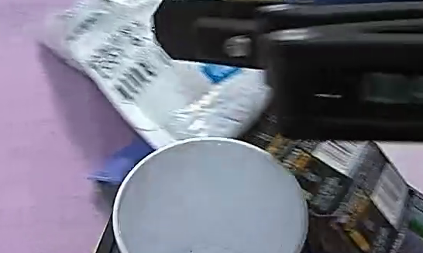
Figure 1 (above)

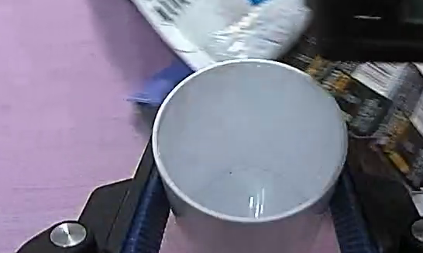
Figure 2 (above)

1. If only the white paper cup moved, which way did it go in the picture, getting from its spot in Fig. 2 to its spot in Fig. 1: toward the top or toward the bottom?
Toward the bottom
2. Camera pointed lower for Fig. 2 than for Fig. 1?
Yes
